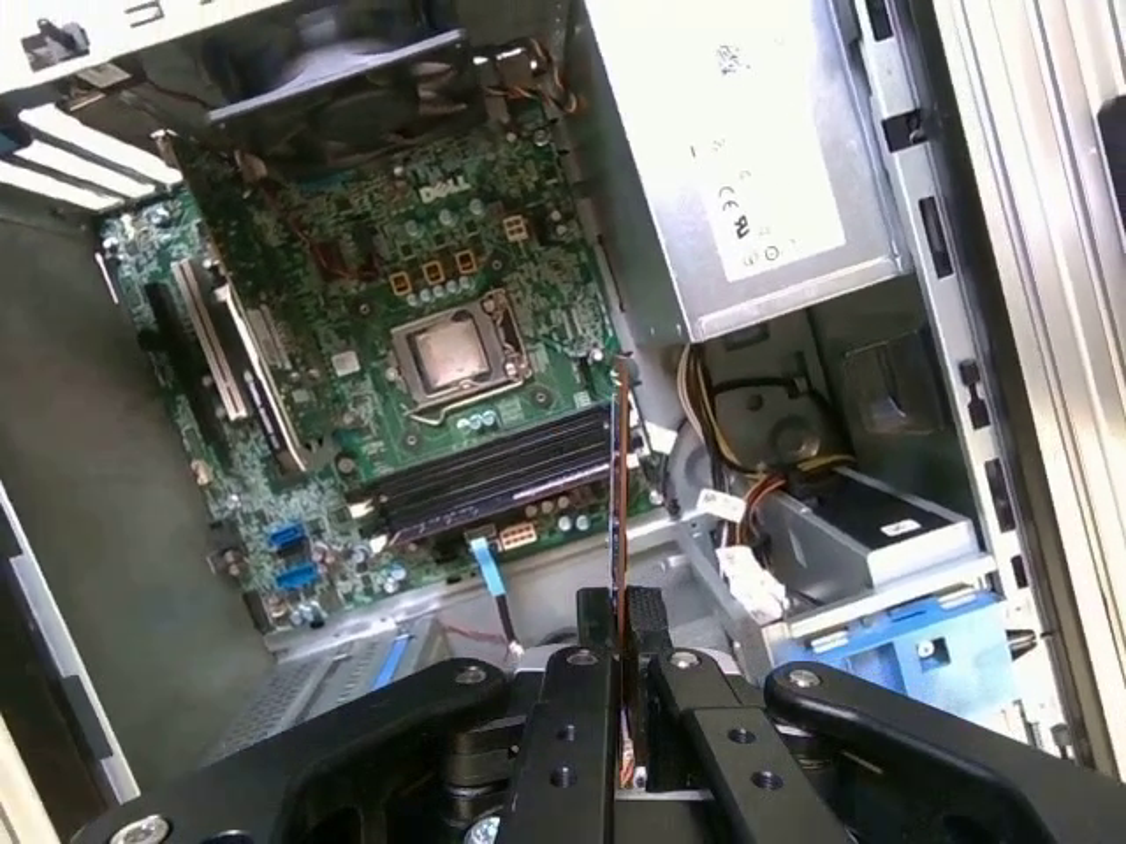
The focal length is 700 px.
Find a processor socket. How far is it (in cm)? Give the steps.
Location: (460, 352)
Endpoints: (399, 369), (517, 334)
Apparent size = √((517 - 399)² + (369 - 334)²) = 123 px
Real size ≈ 6.6 cm
Depth = focal length · real size / apparent size = 700 · 6.6 / 123 = 37.6 cm
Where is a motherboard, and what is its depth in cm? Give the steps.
Location: (380, 343)
Endpoints: (170, 407), (597, 265)
Apparent size = √((597 - 170)² + (407 - 265)²) = 450 px
Real size ≈ 24.6 cm
Depth = focal length · real size / apparent size = 700 · 24.6 / 450 = 38.3 cm
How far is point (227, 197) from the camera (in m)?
0.331
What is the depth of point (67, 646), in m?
0.236
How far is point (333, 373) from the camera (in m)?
0.379
